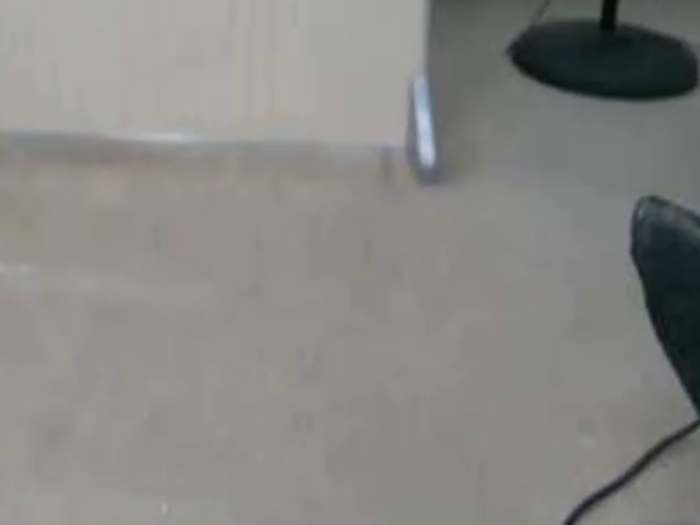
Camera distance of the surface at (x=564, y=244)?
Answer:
roughly 1382 mm
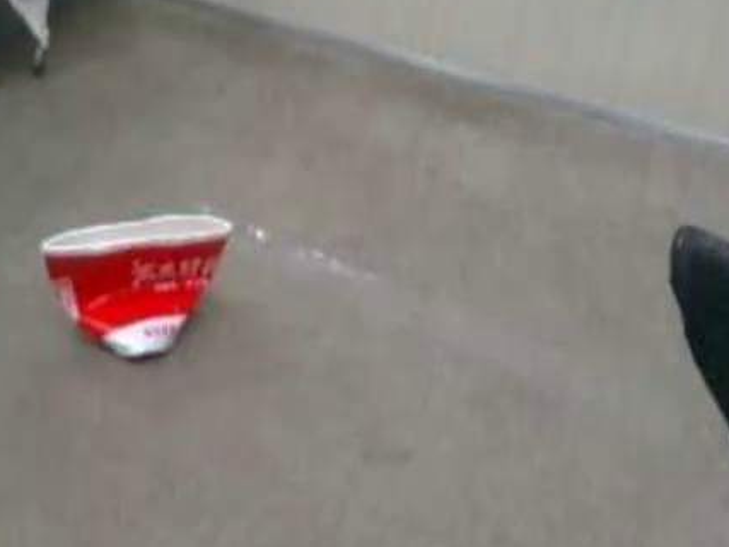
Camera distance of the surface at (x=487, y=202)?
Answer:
roughly 970 mm
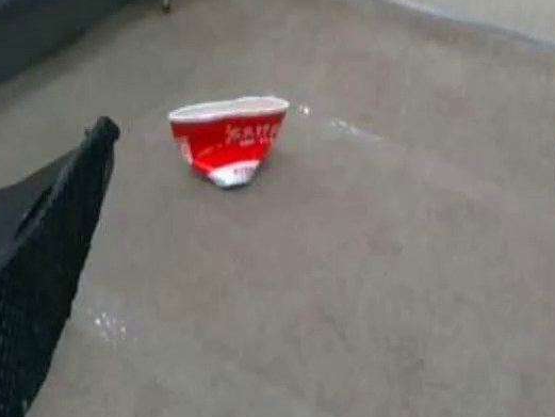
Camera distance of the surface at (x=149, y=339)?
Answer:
roughly 563 mm
